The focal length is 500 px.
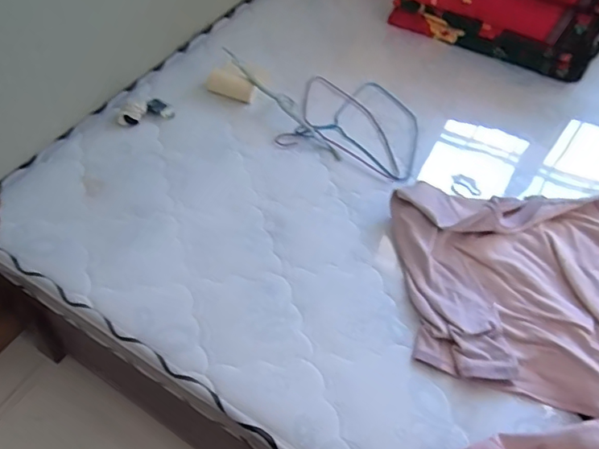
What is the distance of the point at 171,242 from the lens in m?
0.941

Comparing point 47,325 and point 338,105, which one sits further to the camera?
point 338,105

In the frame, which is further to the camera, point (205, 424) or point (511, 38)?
point (511, 38)

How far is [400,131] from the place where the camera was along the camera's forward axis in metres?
1.251

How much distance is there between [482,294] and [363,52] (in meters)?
0.832

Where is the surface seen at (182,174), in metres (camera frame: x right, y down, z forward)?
(-0.264, -0.112, 1.078)

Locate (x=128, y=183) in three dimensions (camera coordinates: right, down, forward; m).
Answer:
(-0.368, -0.089, 1.019)

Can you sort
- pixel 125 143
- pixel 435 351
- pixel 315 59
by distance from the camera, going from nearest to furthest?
pixel 435 351 < pixel 125 143 < pixel 315 59

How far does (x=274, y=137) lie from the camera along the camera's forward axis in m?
1.183

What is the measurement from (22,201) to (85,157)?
17.0 centimetres

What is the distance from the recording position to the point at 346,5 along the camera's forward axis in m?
1.640

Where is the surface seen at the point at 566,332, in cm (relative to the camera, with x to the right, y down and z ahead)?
(42.3, 17.7, 89.6)

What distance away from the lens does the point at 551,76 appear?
4.695ft

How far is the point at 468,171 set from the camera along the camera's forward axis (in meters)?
1.202

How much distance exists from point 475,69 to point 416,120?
1.050 ft

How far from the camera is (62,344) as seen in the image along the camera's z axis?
1.188 metres

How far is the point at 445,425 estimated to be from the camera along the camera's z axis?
804mm

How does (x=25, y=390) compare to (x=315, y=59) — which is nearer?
(x=25, y=390)

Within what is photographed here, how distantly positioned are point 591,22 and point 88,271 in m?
1.309

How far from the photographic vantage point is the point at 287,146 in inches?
46.03

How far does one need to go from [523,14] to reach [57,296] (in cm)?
132.8

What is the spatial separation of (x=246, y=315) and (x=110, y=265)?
272mm

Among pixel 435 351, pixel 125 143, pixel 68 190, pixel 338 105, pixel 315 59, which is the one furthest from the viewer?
pixel 315 59
